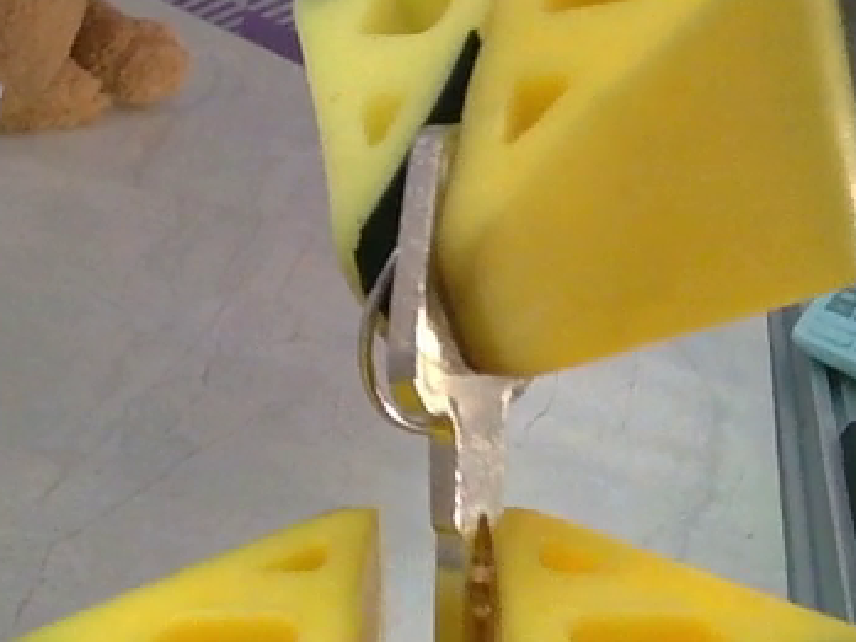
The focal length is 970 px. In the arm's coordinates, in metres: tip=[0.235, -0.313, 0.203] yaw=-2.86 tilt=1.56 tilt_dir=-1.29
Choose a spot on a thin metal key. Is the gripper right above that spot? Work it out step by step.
Thin metal key: at (461, 414)
Going straight down, the gripper lands at: (429, 563)
Offset right in the image ≈ -0.005 m, ignoring height (the point only appears right of the landing spot because of the viewpoint)
Offset up in the image ≈ -0.008 m, ignoring height (the point only appears above the landing spot because of the viewpoint)
Image right, in the arm's axes = (cos(yaw), sin(yaw)) = (cos(-2.86), sin(-2.86)) = (-0.961, -0.278)
Image up, in the arm's axes = (-sin(yaw), cos(yaw)) = (0.278, -0.961)
Move = offset right · image right + offset up · image up = -0.005 · (-0.961, -0.278) + (-0.008) · (0.278, -0.961) = (0.003, 0.009) m
New position = tip + move = (0.235, -0.313) + (0.003, 0.009) = (0.238, -0.304) m
Distance to move = √(0.003² + 0.009²) = 0.009 m
Lined up (within 0.02 m)? 0.009 < 0.02, so yes
